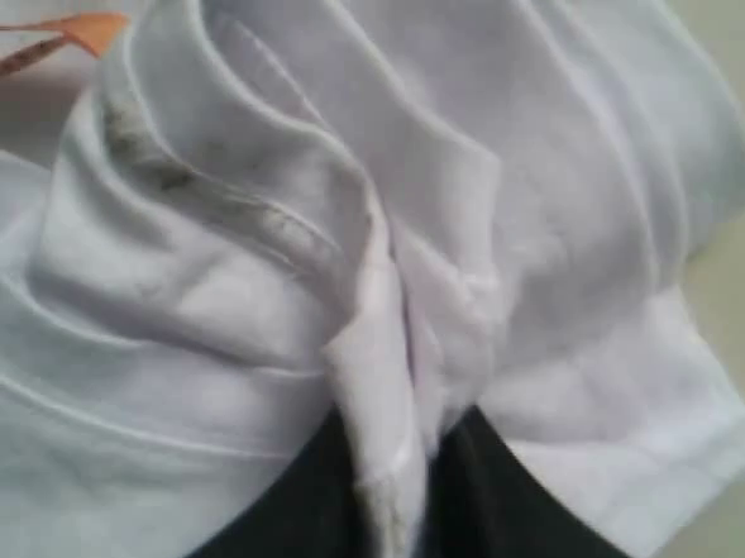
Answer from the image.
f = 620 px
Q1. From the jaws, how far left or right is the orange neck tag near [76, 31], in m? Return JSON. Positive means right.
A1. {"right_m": -0.072}

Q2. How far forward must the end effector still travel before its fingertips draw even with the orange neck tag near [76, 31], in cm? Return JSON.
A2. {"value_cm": 4.5}

